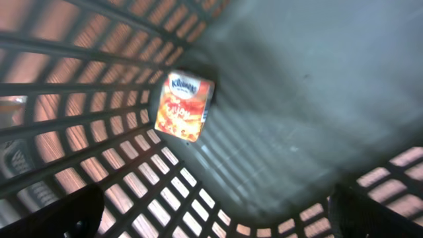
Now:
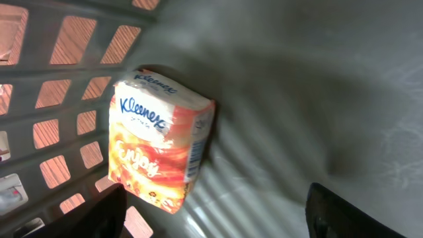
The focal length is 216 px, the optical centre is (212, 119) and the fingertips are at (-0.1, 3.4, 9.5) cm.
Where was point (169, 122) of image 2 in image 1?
[198, 88]
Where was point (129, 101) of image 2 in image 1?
[177, 80]
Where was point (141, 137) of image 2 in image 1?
[182, 98]
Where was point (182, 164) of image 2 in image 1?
[201, 110]
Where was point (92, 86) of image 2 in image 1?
[154, 75]
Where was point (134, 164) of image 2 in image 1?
[175, 114]
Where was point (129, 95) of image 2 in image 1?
[177, 77]
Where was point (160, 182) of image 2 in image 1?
[189, 122]
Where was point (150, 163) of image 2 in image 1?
[185, 111]
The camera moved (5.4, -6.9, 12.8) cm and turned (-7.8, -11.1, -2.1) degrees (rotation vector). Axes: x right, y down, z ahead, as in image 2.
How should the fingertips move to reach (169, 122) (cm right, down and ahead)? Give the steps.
Same point in image 1: (198, 88)
Lens distortion: small
Corrected for the turn = (198, 88) rotated by (7.8, 11.1, 2.1) degrees = (242, 57)
Parallax in x = 242 - 169 = 73 px
Pixels from centre = 242 - 212 = 30 px
Depth = (focal length * move right - pixels from centre * move ahead) / parallax = (216 * 5.4 - 30 * 12.8) / 73 = (1166.4 - 384) / 73 = 782.4 / 73 = 10.7 cm
Right of the camera = (x - centre x) * depth / focal length = (169 - 212) * 10.7 / 216 = -2.1 cm
Down from the camera = (y - centre y) * depth / focal length = (122 - 119) * 10.7 / 216 = 0.1 cm
Offset = (right, down, depth) - fingertips = (-2.1, 0.1, 10.7) - (-0.1, 3.4, 9.5) = (-2.0, -3.3, 1.2) cm
If I closed now, would that point be between the fingertips? no
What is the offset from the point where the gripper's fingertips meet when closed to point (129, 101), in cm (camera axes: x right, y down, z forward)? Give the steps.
Same point in image 1: (177, 80)
Lens distortion: small
Corrected for the turn = (177, 80) rotated by (7.8, 11.1, 2.1) degrees = (221, 49)
Parallax in x = 221 - 129 = 92 px
Pixels from centre = 221 - 212 = 9 px
Depth = (focal length * move right - pixels from centre * move ahead) / parallax = (216 * 5.4 - 9 * 12.8) / 92 = (1166.4 - 115.2) / 92 = 1051.2 / 92 = 11.4 cm
Right of the camera = (x - centre x) * depth / focal length = (129 - 212) * 11.4 / 216 = -4.4 cm
Down from the camera = (y - centre y) * depth / focal length = (101 - 119) * 11.4 / 216 = -1.0 cm
Offset = (right, down, depth) - fingertips = (-4.4, -1.0, 11.4) - (-0.1, 3.4, 9.5) = (-4.3, -4.4, 1.9) cm
If I closed now, would that point be between the fingertips? no
